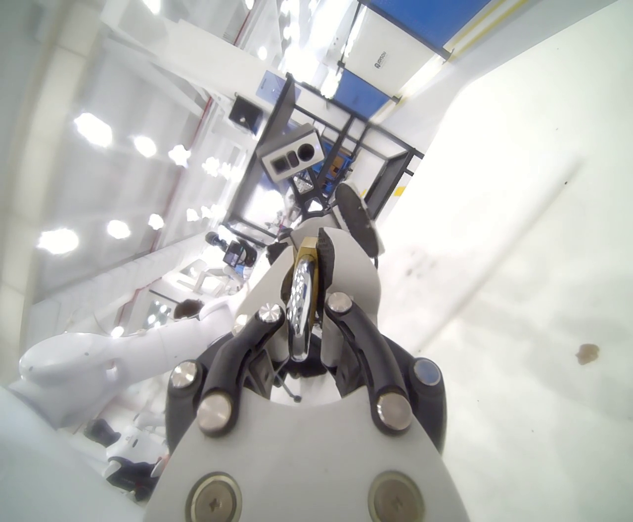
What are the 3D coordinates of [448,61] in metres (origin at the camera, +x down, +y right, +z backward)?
(-1.939, 1.380, -2.332)

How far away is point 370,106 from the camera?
11.871 ft

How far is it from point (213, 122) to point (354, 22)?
3.06 meters

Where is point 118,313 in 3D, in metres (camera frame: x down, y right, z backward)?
(1.283, -3.920, -4.572)

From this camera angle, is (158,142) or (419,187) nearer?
(419,187)

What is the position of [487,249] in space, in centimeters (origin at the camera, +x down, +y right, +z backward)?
(0.0, 18.6, -25.1)

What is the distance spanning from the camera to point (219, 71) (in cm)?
332.5

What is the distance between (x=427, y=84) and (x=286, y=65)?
2553mm

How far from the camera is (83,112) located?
274.1 cm

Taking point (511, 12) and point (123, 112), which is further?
point (123, 112)

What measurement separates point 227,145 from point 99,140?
2420 millimetres

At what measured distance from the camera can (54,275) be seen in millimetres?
3244

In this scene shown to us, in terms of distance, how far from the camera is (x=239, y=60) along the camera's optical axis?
131.73 inches

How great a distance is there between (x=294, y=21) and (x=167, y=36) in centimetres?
204.1

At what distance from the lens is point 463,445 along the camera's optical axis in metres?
0.18

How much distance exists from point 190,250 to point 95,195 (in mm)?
2429

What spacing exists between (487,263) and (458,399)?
137 millimetres

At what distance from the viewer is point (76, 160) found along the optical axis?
2.91 meters

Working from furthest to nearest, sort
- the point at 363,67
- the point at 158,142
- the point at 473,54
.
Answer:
the point at 158,142 → the point at 363,67 → the point at 473,54

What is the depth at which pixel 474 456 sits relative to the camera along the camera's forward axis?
6.76 inches

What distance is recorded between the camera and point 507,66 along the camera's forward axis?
1.158 ft

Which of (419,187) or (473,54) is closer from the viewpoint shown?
(419,187)

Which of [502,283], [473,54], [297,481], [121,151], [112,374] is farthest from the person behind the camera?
[121,151]
